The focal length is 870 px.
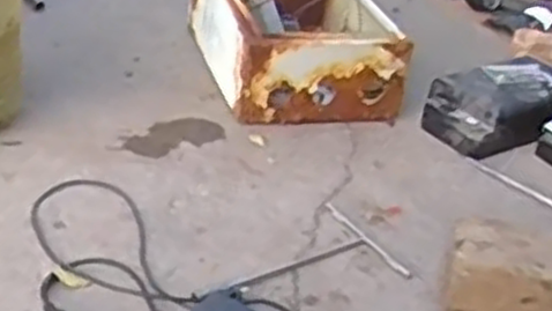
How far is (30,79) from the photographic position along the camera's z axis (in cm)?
145.6

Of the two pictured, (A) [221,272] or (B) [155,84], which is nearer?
(A) [221,272]

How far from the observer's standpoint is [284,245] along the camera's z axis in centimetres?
121.0

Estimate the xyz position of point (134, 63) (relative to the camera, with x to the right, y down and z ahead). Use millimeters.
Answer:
(-255, -167, 1556)

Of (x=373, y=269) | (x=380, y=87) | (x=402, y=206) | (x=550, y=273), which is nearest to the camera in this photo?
(x=550, y=273)

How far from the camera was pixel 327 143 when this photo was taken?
145.3 centimetres

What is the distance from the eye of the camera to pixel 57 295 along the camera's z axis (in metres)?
1.08

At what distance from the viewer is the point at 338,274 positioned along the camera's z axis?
117.7 centimetres

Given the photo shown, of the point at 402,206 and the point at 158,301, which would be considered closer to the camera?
the point at 158,301

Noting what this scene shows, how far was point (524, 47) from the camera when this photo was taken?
5.875 ft

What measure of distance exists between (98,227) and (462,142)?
622 mm

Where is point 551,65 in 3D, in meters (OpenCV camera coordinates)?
(0.510, -0.168, 1.644)

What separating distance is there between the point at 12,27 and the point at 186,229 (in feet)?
1.31

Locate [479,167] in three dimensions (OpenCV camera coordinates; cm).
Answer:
(33.2, 1.8, 144.9)

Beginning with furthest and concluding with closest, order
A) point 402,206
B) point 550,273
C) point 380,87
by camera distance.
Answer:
point 380,87 > point 402,206 > point 550,273

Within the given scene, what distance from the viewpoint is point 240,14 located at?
1.44m

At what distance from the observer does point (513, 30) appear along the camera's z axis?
1839mm

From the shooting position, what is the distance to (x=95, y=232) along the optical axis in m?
1.19

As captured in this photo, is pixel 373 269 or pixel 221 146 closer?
pixel 373 269

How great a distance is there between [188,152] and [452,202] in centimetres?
42.0

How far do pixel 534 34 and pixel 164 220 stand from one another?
3.230ft

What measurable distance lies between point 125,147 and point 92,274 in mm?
302

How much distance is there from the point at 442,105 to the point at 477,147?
9.6cm
